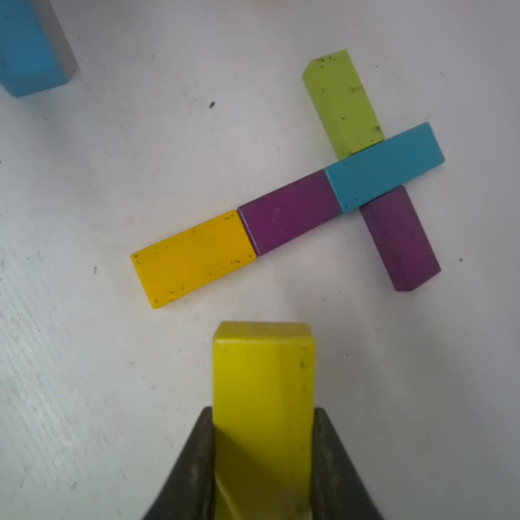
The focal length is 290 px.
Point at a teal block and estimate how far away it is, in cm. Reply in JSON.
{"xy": [385, 167], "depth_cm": 19.5}
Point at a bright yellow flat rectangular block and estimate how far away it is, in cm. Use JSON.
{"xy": [262, 373], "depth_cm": 8.1}
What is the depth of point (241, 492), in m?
0.082
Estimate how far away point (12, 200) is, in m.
0.150
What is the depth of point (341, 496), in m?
0.062
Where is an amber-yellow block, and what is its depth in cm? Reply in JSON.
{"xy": [192, 258], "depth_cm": 15.6}
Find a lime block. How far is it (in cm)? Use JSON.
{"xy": [342, 102], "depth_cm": 19.2}
